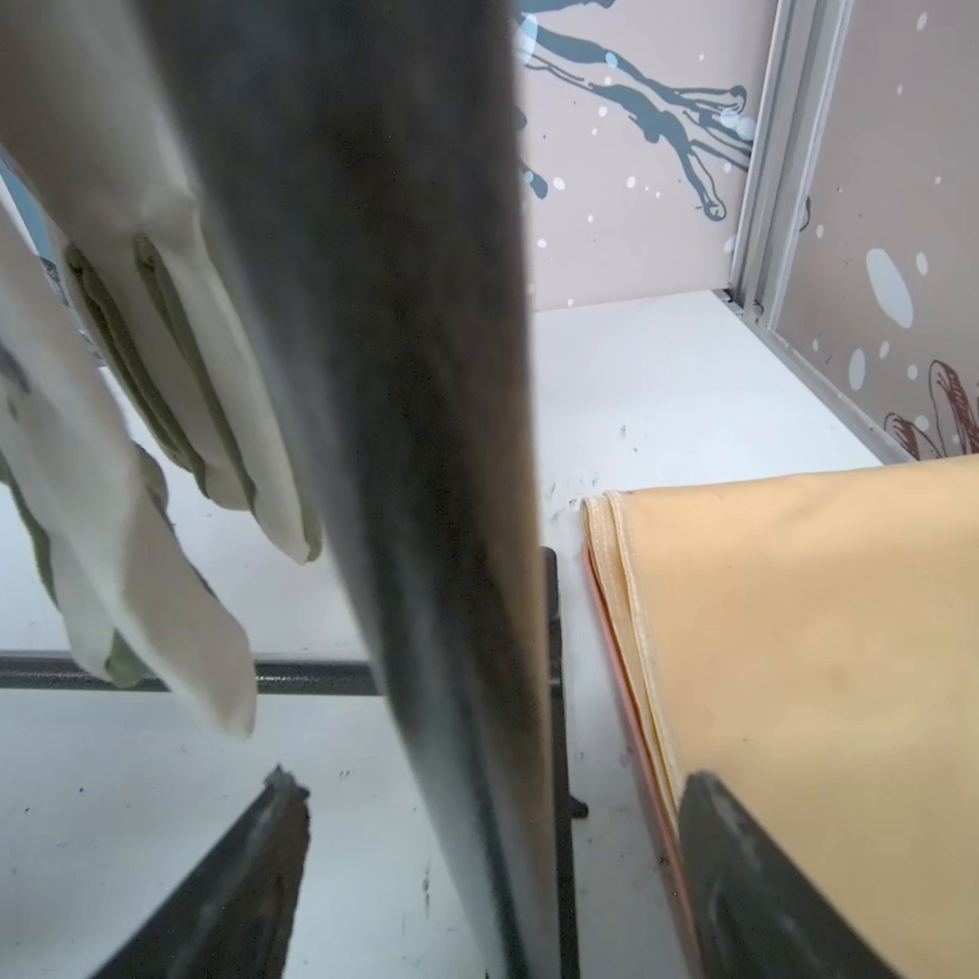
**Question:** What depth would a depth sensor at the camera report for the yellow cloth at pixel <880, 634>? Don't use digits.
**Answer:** Twenty-two centimetres.

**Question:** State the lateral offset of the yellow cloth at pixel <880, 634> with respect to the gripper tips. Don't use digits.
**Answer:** Right sixteen centimetres.

